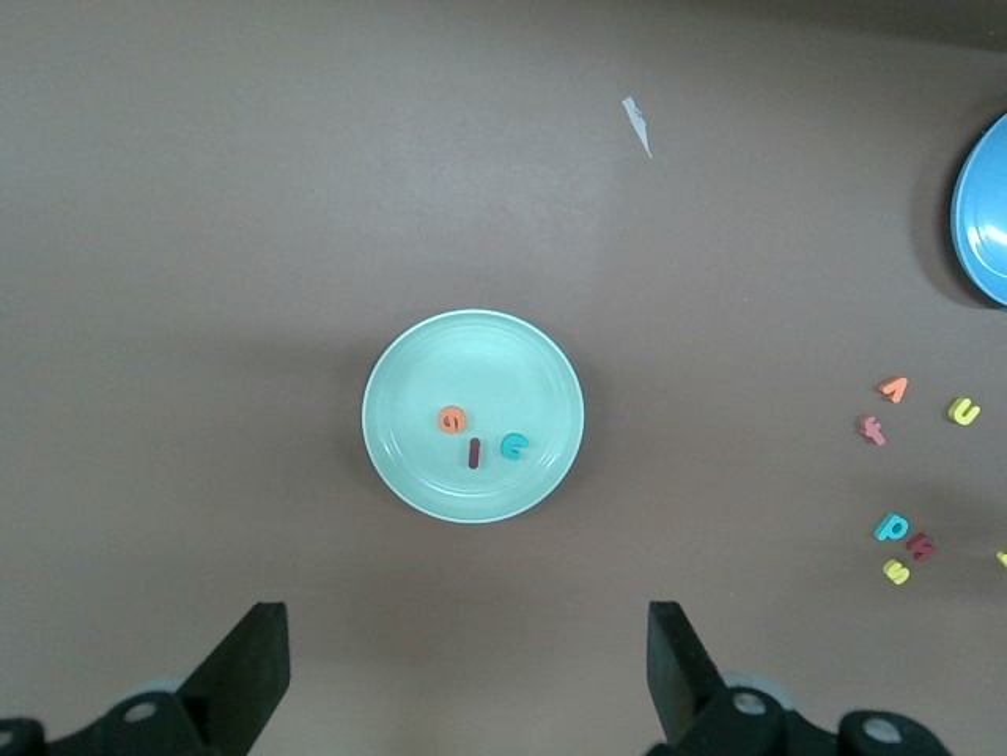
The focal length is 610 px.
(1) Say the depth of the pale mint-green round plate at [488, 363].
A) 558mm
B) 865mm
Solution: A) 558mm
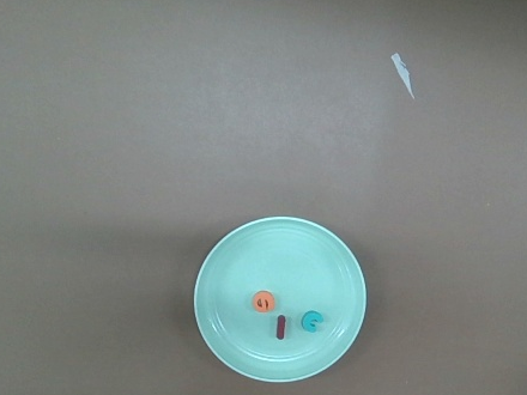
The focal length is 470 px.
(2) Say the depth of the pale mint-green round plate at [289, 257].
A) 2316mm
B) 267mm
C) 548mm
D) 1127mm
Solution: C) 548mm
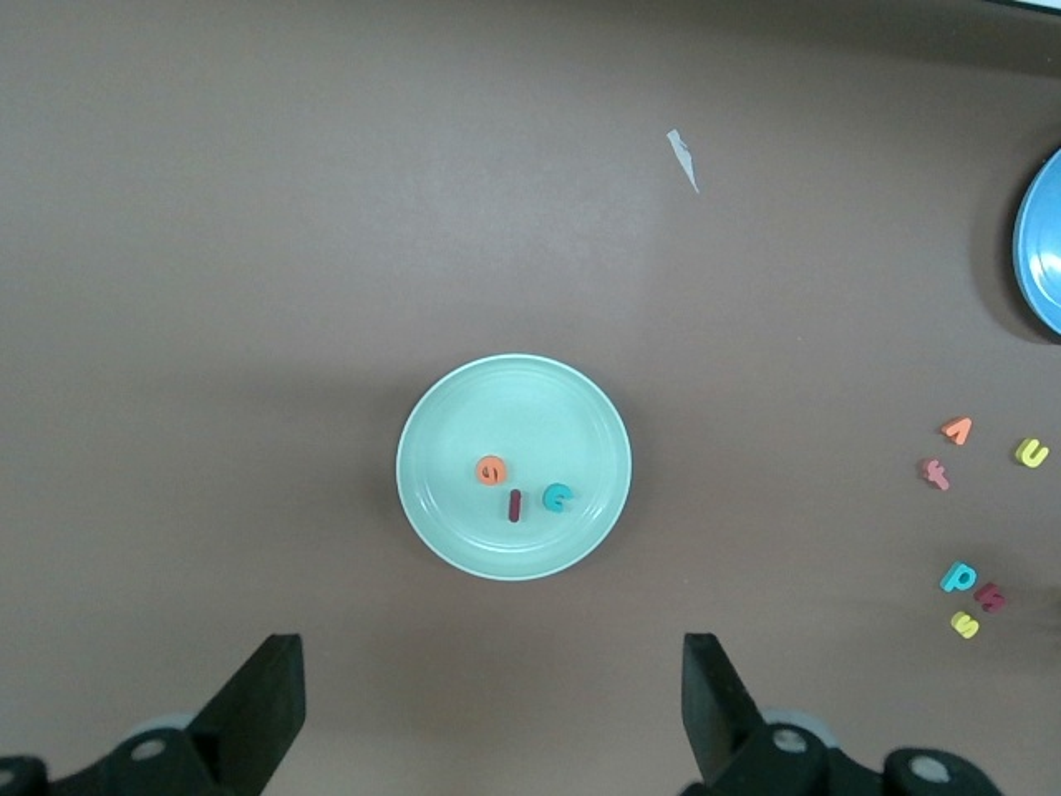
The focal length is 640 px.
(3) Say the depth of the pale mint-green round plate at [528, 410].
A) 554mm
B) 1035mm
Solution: A) 554mm
